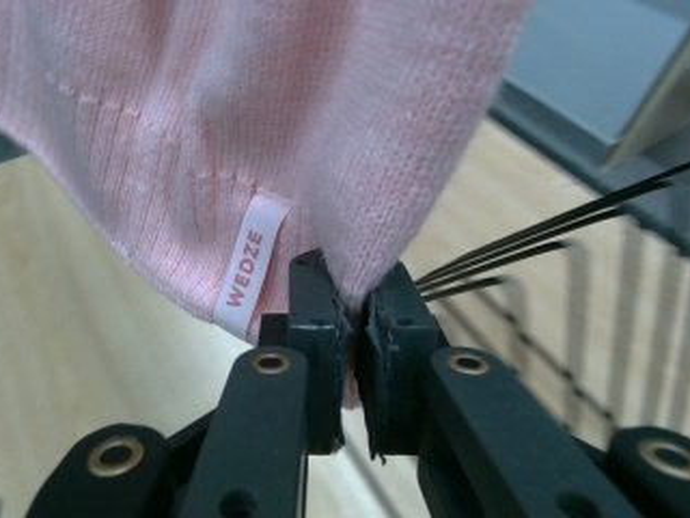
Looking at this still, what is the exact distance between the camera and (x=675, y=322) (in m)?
0.379

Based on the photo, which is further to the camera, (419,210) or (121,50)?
(121,50)

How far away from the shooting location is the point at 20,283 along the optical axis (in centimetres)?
34.6

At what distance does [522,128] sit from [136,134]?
5.214ft

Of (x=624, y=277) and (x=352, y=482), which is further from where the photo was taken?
(x=624, y=277)

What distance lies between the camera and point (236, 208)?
0.135 meters

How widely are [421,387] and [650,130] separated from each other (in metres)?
1.611

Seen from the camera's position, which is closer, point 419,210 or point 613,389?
point 419,210

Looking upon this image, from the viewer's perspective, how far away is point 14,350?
311 mm

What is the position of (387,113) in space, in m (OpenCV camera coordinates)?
(0.007, -0.025, 0.080)

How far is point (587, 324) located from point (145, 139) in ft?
1.146

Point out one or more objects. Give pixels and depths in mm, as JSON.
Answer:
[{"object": "small label", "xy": [249, 277], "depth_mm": 137}]

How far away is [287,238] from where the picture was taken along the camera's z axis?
0.422 ft

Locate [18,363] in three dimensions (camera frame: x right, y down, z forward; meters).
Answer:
(-0.228, 0.073, 0.306)

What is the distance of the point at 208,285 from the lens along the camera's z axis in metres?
0.148

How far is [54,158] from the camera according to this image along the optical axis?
153mm

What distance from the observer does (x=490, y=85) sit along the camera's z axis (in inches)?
2.97

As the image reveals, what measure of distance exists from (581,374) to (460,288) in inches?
3.99
